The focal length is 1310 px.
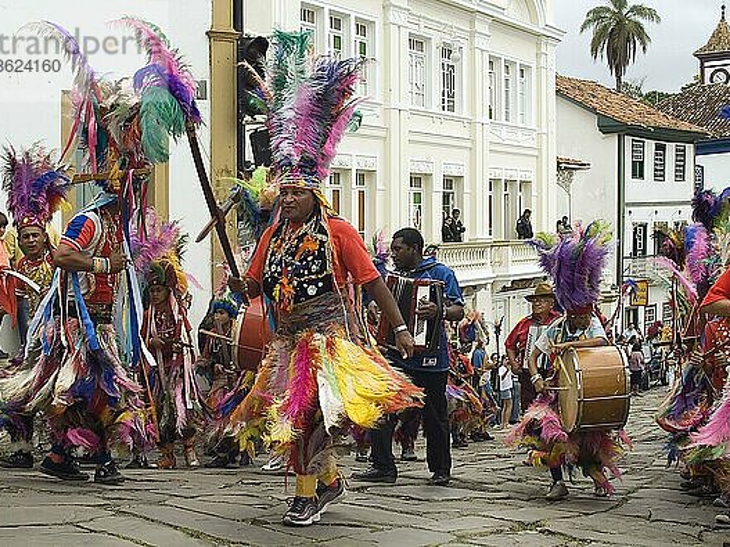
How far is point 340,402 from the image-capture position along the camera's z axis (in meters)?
6.96

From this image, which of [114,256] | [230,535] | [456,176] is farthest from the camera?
[456,176]

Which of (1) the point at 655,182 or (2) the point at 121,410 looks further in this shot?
(1) the point at 655,182

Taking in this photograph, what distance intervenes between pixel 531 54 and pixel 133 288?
28.3 m

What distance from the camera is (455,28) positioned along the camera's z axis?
102ft

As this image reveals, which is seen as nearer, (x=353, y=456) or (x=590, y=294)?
(x=590, y=294)

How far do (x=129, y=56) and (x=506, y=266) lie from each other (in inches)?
816

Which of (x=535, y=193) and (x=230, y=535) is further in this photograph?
(x=535, y=193)

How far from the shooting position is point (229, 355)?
10540 mm

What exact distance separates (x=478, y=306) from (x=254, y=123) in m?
17.8

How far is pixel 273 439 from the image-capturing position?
6.93 m

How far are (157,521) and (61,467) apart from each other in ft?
5.57

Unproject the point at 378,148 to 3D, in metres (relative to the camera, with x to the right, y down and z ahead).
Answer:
(0.29, -2.64, 27.76)

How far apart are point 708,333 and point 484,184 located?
922 inches

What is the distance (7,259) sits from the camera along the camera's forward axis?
1153 cm

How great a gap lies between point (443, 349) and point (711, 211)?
8.39ft

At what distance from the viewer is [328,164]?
25.0 feet

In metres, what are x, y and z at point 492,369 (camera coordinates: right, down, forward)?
(1.87, 1.40, 19.25)

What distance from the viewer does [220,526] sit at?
23.2 ft

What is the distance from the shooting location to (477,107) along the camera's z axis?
105ft

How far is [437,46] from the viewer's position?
29972 mm

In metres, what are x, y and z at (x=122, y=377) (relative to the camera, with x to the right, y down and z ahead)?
(-1.56, 0.67, 8.48)

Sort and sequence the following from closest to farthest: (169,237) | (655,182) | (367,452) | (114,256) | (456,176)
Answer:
1. (114,256)
2. (169,237)
3. (367,452)
4. (456,176)
5. (655,182)
